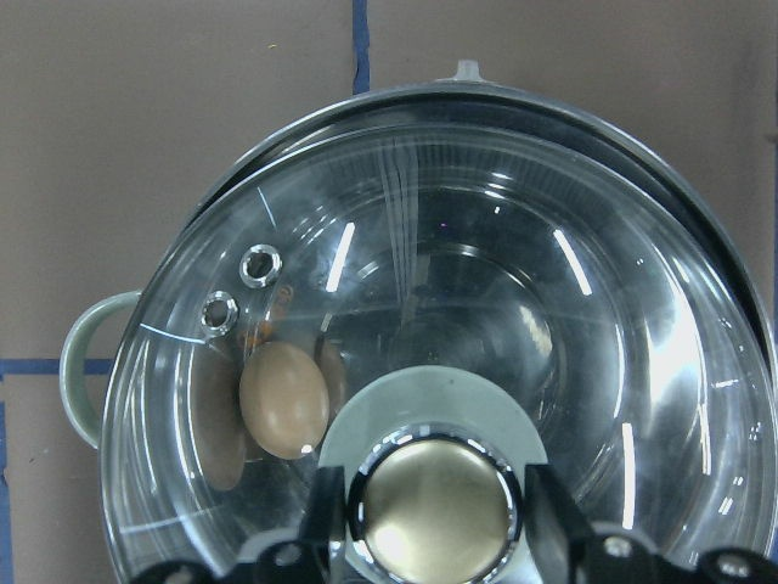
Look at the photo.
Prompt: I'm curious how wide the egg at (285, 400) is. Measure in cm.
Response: 4 centimeters

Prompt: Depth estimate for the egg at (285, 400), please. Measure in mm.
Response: 249 millimeters

